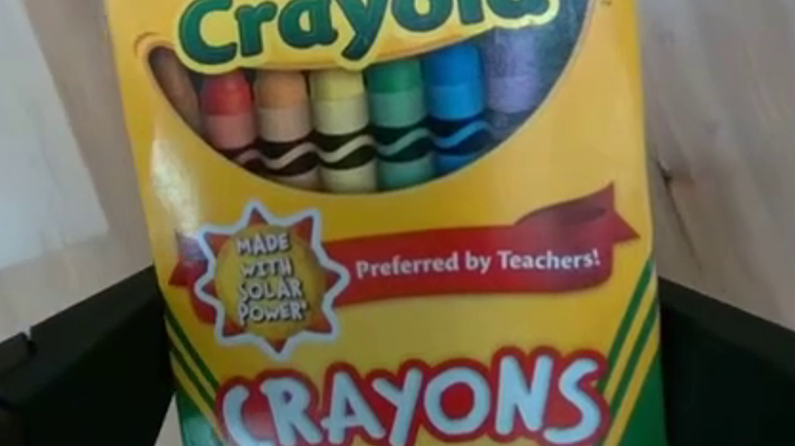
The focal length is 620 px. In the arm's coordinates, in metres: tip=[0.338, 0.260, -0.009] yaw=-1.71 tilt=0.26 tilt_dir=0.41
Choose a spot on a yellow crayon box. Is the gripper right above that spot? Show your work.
Yellow crayon box: at (374, 216)
Where the gripper would land: (395, 283)
Error right in the image ≈ -0.001 m
Error up in the image ≈ 0.017 m
Image right, in the arm's axes = (cos(yaw), sin(yaw)) = (cos(-1.71), sin(-1.71)) = (-0.139, -0.990)
Image up, in the arm's axes = (-sin(yaw), cos(yaw)) = (0.990, -0.139)
Move = error right × image right + error up × image up = -0.001 × (-0.139, -0.990) + 0.017 × (0.990, -0.139) = (0.017, -0.001) m
Goal = tip + move = (0.338, 0.260) + (0.017, -0.001) = (0.355, 0.259) m
Distance to move = √(0.017² + (-0.001)²) = 0.017 m
Lined up (within 0.02 m)? 0.017 < 0.02, so yes
